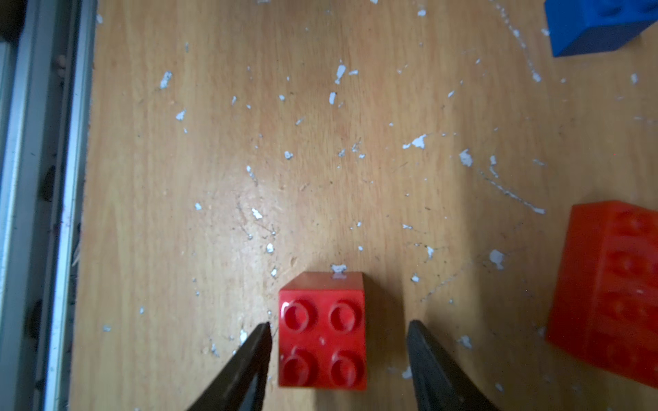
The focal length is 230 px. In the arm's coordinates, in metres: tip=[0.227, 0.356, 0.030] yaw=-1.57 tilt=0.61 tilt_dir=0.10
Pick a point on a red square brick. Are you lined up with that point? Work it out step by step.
Red square brick: pixel (322, 338)
Spot straight below the gripper: (334, 335)
Gap right in the image ≈ -0.003 m
Gap up in the image ≈ 0.005 m
Image right, in the arm's axes = (cos(yaw), sin(yaw)) = (cos(-1.57), sin(-1.57)) = (0.001, -1.000)
Image up, in the arm's axes = (-sin(yaw), cos(yaw)) = (1.000, 0.001)
Move = gap right * image right + gap up * image up = -0.003 * (0.001, -1.000) + 0.005 * (1.000, 0.001) = (0.005, 0.003) m
New position = tip + move = (0.227, 0.356) + (0.005, 0.003) = (0.232, 0.359) m
Distance to move = sqrt(0.005^2 + 0.003^2) = 0.006 m
Lined up (within 0.02 m)? 0.006 < 0.02, so yes
